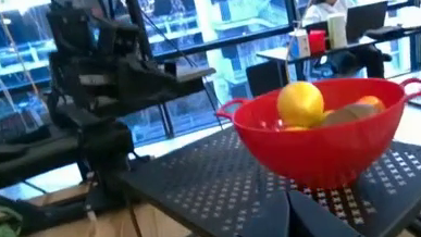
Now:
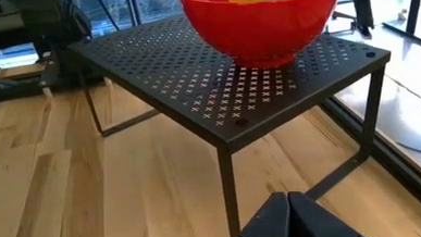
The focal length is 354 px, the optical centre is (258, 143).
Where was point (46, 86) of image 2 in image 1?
[90, 210]
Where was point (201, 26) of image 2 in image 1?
[262, 154]
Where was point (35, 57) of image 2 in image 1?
[78, 177]
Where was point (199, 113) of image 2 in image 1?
out of view
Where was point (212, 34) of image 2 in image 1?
[275, 161]
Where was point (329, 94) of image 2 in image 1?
[414, 214]
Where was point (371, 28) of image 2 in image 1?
hidden
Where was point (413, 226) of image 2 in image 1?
out of view
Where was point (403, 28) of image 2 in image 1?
out of view
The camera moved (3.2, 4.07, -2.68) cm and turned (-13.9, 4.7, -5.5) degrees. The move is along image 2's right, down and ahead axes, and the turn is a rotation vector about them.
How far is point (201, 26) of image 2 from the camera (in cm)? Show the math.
Match in image 1: (262, 154)
Lens distortion: small
Without the rotation = (262, 154) rotated by (13.9, -4.7, 5.5) degrees = (236, 66)
Parallax in y = 66 − 26 = 40 px
Pixels from centre = 66 − 143 = -77 px
Depth = (focal length × move down − pixels from centre × move ahead) / parallax = (354 × 4.07 − (-77) × (-2.68)) / 40 = (1440.78 − 206.36) / 40 = 1234.42 / 40 = 30.9 cm
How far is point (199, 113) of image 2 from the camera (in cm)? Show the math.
Match in image 1: out of view, so can't triangulate
Depth ≈ 27.6 cm
